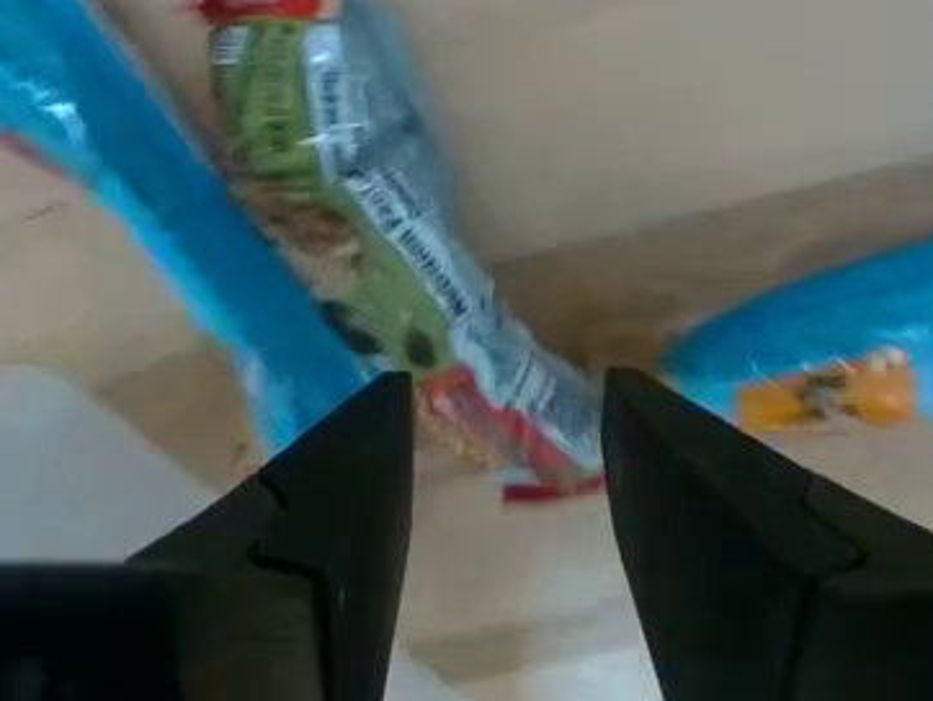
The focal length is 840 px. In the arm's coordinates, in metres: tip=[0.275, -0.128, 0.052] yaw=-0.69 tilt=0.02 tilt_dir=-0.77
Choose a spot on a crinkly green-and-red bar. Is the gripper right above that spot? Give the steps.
Crinkly green-and-red bar: pixel (369, 235)
Spot straight below the gripper: (489, 284)
Offset right in the image ≈ -0.022 m
Offset up in the image ≈ 0.009 m
Image right, in the arm's axes = (cos(yaw), sin(yaw)) = (cos(-0.69), sin(-0.69)) = (0.771, -0.637)
Image up, in the arm's axes = (-sin(yaw), cos(yaw)) = (0.637, 0.771)
Move = offset right × image right + offset up × image up = -0.022 × (0.771, -0.637) + 0.009 × (0.637, 0.771) = (-0.011, 0.021) m
Goal = tip + move = (0.275, -0.128) + (-0.011, 0.021) = (0.264, -0.107) m
Length of the move = √((-0.011)² + 0.021²) = 0.024 m
Lined up (within 0.02 m)? 0.024 ≥ 0.02, so no
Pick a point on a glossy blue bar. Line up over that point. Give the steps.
Glossy blue bar: pixel (112, 181)
Spot straight below the gripper: (489, 284)
Offset right in the image ≈ -0.066 m
Offset up in the image ≈ 0.020 m
Image right, in the arm's axes = (cos(yaw), sin(yaw)) = (cos(-0.69), sin(-0.69)) = (0.771, -0.637)
Image up, in the arm's axes = (-sin(yaw), cos(yaw)) = (0.637, 0.771)
Move = offset right × image right + offset up × image up = -0.066 × (0.771, -0.637) + 0.020 × (0.637, 0.771) = (-0.038, 0.057) m
Goal = tip + move = (0.275, -0.128) + (-0.038, 0.057) = (0.237, -0.071) m
Length of the move = √((-0.038)² + 0.057²) = 0.069 m
Lined up already (within 0.02 m)? 0.069 ≥ 0.02, so no
